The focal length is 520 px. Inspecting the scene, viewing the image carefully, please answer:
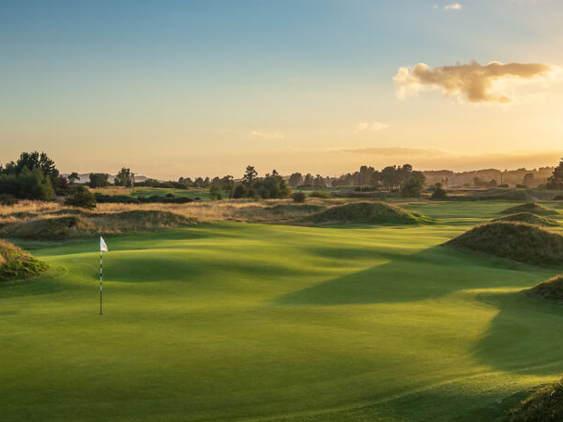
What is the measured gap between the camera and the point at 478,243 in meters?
32.7

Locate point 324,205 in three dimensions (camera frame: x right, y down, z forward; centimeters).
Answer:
(605, -81, 7646)

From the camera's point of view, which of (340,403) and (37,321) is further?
(37,321)

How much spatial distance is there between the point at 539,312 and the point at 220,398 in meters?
12.4

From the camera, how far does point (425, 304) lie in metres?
16.7

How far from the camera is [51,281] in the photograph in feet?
59.2

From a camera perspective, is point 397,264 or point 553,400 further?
point 397,264

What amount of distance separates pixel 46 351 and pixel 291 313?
259 inches

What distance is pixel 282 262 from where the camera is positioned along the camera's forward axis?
24736mm

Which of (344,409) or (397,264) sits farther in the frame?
(397,264)

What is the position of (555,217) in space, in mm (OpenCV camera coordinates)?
(32964, 767, 66102)

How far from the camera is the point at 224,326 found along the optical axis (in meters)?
12.1

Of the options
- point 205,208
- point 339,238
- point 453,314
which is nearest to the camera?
point 453,314

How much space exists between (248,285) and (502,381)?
11.3 m

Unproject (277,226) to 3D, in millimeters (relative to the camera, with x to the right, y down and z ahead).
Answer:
(-402, 1404, 46521)

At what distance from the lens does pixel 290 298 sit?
56.0ft

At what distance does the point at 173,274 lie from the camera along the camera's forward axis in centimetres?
2016

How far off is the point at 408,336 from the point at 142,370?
6.08 m

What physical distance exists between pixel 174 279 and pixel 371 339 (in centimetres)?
1000

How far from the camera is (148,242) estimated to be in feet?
112

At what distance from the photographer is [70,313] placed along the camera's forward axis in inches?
518

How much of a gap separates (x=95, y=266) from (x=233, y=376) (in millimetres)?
14094

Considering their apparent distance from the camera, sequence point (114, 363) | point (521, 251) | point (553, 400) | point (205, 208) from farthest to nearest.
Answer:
1. point (205, 208)
2. point (521, 251)
3. point (114, 363)
4. point (553, 400)
